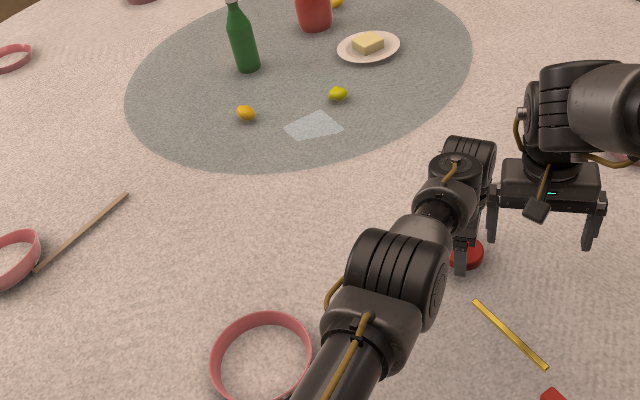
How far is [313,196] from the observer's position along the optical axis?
3.880 feet

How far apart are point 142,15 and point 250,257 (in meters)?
1.30

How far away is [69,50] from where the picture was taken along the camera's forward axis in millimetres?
1887

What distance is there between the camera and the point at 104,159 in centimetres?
139.8

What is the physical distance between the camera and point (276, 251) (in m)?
1.09

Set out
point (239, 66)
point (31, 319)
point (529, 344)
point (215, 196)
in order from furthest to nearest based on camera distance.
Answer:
point (239, 66)
point (215, 196)
point (31, 319)
point (529, 344)

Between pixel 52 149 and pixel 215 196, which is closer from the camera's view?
pixel 215 196

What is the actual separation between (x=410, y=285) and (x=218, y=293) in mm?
556

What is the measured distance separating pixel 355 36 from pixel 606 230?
3.013 feet

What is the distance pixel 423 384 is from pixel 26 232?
0.90 m

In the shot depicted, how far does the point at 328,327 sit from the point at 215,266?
1.916ft

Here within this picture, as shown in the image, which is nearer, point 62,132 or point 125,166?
point 125,166

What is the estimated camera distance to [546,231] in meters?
1.02

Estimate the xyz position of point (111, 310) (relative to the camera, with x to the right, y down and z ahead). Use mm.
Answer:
(-391, 207, 1043)

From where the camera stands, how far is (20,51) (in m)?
1.94

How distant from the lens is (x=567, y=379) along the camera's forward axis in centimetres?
81.7

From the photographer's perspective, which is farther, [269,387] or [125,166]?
[125,166]

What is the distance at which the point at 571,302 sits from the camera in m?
0.91

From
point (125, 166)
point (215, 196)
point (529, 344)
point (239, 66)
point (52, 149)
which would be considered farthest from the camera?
point (239, 66)

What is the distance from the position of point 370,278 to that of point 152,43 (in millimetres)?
1510

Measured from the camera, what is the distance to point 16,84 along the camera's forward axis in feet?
5.80

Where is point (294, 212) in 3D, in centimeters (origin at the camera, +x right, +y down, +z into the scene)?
(-5.3, 2.6, 115.7)

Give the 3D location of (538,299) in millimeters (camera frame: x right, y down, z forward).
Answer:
(361, 165, 921)
